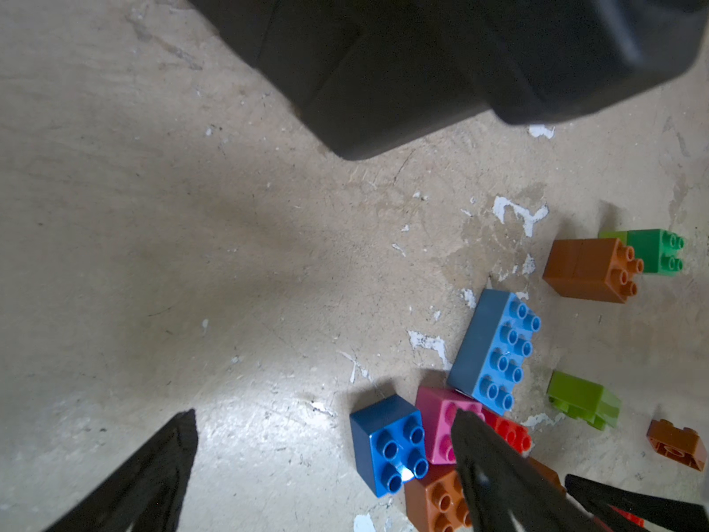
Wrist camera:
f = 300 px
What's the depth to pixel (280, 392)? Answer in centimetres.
14.0cm.

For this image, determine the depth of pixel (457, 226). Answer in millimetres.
194mm.

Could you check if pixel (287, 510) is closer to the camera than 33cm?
Yes.

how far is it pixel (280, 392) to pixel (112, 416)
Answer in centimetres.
6.6cm.

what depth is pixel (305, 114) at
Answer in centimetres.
12.9cm.

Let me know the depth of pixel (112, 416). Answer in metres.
0.107m.

